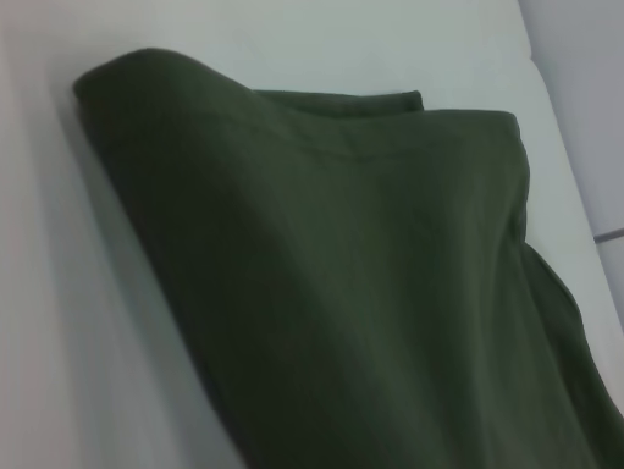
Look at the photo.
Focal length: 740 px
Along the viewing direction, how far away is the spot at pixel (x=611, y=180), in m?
0.700m
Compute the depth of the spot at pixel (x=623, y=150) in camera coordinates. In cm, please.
69.6cm
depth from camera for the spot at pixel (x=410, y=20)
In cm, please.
44.5cm
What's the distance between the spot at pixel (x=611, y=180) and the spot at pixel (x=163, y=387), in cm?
60.9cm
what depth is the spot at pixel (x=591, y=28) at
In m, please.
0.717m
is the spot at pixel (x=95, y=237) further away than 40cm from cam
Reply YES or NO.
NO
